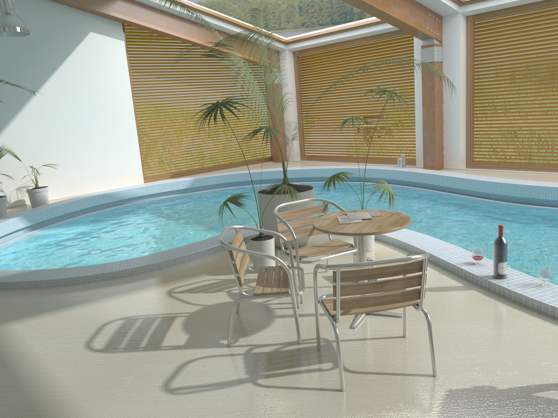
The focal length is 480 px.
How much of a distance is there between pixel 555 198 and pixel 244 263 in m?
5.76

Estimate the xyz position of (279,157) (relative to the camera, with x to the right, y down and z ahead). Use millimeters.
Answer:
(23, -1468, 13774)

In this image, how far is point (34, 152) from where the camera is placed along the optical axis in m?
9.89

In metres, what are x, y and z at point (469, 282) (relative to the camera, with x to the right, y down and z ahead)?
(1.60, 0.62, 4.06)

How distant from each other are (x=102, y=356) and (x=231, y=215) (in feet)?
17.7

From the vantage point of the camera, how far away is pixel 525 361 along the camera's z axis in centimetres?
283

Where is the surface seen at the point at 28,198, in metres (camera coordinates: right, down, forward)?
(-5.14, -0.22, 9.91)

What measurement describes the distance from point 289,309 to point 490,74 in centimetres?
791

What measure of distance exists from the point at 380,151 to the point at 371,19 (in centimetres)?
784

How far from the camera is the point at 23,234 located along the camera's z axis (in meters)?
8.35

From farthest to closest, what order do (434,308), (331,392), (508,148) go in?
(508,148), (434,308), (331,392)

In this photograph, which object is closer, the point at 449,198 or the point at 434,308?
the point at 434,308

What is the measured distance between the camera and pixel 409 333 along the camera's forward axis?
3275mm

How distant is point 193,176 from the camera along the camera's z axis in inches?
487

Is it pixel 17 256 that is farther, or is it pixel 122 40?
pixel 122 40

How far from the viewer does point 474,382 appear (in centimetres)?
267

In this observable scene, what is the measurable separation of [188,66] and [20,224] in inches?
242

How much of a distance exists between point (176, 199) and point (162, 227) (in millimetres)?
2622

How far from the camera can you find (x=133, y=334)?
3585mm

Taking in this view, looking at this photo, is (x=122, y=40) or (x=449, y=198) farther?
(x=122, y=40)

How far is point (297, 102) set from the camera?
1350 cm

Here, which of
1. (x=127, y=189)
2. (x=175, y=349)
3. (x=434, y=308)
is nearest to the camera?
(x=175, y=349)

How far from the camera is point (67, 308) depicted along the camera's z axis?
4.21 meters
